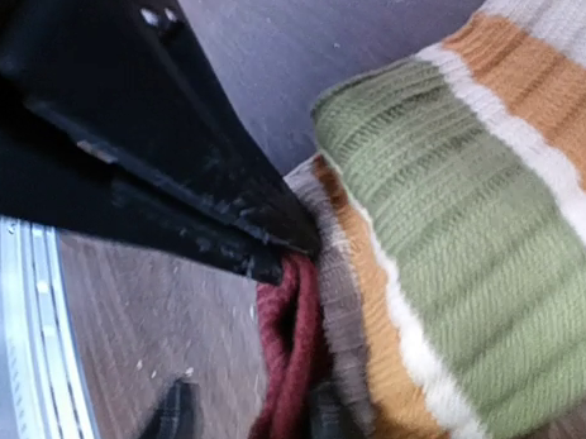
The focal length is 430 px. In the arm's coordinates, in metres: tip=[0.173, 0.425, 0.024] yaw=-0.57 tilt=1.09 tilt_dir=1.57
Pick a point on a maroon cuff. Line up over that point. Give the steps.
Maroon cuff: pixel (286, 359)
Where the gripper would land: (292, 391)
Gap right in the image ≈ 0.012 m
Gap up in the image ≈ 0.009 m
Image right, in the arm's axes = (cos(yaw), sin(yaw)) = (cos(-0.57), sin(-0.57)) = (0.842, -0.540)
Image up, in the arm's axes = (-sin(yaw), cos(yaw)) = (0.540, 0.842)
Move = gap right * image right + gap up * image up = 0.012 * (0.842, -0.540) + 0.009 * (0.540, 0.842) = (0.015, 0.001) m
Target = tip + move = (0.173, 0.425) + (0.015, 0.001) = (0.188, 0.426) m
Length of the move = sqrt(0.015^2 + 0.001^2) = 0.015 m
Lined up to begin with (within 0.02 m)? 0.015 < 0.02, so yes
